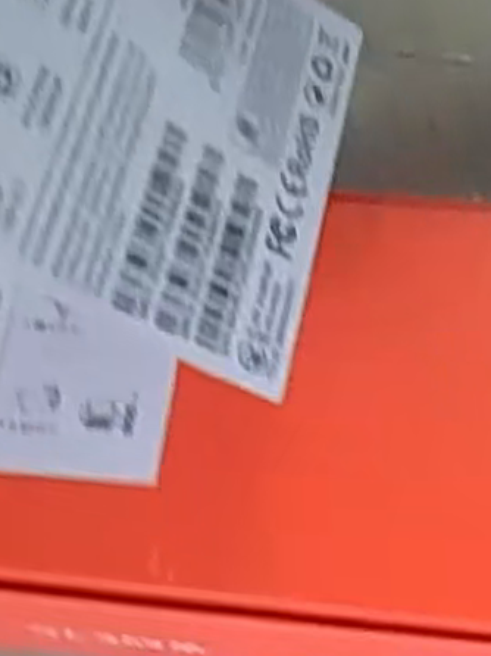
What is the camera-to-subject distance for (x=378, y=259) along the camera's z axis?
0.223 metres

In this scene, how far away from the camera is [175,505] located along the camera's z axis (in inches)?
8.05

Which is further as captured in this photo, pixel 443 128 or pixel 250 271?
pixel 443 128

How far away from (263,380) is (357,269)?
0.053 metres

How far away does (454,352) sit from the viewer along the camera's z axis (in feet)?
0.695

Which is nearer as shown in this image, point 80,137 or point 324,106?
point 80,137

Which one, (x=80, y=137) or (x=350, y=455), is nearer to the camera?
(x=80, y=137)

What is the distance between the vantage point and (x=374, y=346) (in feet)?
0.702

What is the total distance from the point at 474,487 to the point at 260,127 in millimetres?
74

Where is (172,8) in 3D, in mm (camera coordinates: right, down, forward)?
(-12, -53, 191)

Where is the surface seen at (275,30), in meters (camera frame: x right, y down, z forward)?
(0.006, -0.052, 0.202)

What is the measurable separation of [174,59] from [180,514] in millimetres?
79

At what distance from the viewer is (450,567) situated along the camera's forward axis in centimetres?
19.4

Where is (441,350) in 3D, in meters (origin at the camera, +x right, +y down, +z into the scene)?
(0.038, 0.004, 0.213)

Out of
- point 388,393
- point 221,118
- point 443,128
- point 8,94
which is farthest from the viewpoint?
point 443,128

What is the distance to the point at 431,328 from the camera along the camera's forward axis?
0.215 m

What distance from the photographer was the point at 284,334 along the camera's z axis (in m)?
0.182

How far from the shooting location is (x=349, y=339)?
21.6 centimetres

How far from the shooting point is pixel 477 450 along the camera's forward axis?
20.2 cm

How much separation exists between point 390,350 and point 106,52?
7.6 cm

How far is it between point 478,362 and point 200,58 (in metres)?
0.075

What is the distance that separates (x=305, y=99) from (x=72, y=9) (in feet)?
0.143

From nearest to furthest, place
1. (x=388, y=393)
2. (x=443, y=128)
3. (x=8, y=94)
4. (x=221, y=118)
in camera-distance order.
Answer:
1. (x=8, y=94)
2. (x=221, y=118)
3. (x=388, y=393)
4. (x=443, y=128)
